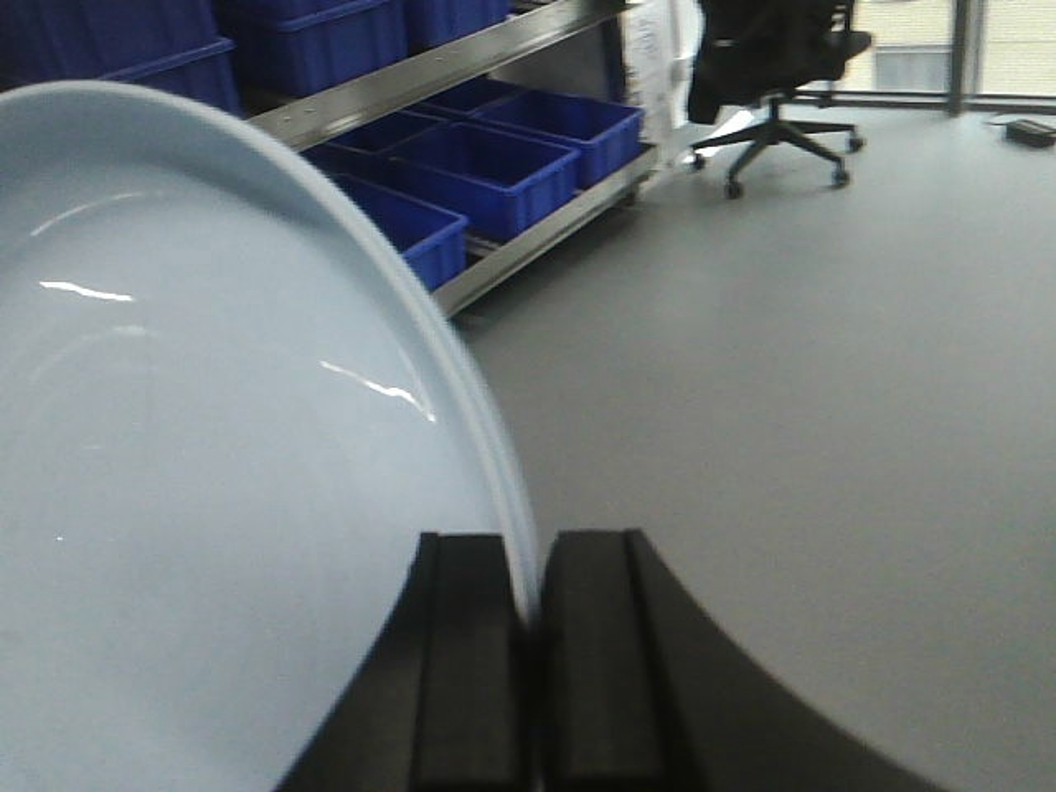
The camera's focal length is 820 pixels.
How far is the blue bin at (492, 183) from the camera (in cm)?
225.7
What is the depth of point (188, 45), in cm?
144.7
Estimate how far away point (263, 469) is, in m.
0.176
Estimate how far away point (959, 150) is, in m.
2.661
